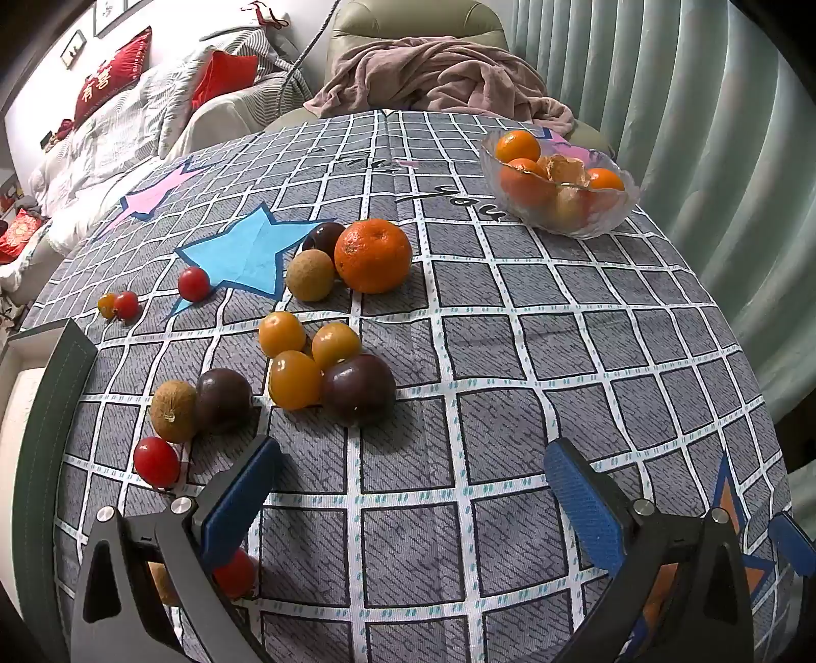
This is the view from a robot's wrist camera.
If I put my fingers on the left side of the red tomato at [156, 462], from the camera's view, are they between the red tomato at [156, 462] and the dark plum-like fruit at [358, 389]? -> No.
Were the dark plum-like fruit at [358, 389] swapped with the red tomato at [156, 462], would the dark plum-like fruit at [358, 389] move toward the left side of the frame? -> Yes.
